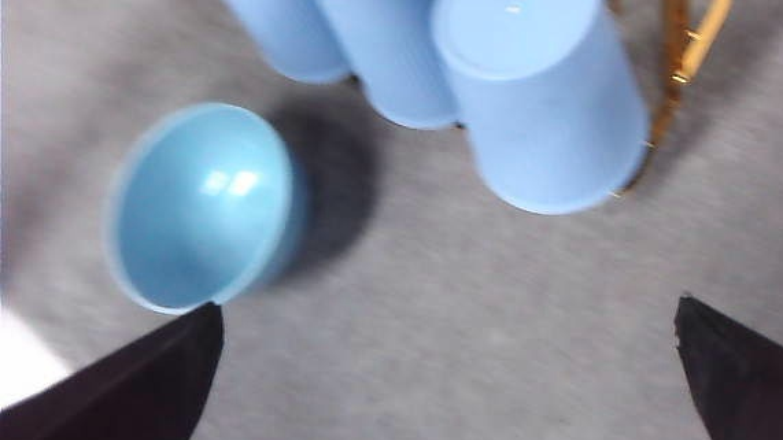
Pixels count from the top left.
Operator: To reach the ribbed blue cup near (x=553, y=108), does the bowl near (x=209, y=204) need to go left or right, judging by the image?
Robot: right
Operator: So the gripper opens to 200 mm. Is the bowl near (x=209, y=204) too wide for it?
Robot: No.
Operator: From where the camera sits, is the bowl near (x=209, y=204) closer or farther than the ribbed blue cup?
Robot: farther
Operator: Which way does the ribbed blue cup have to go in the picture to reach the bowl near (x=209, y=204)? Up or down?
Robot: down
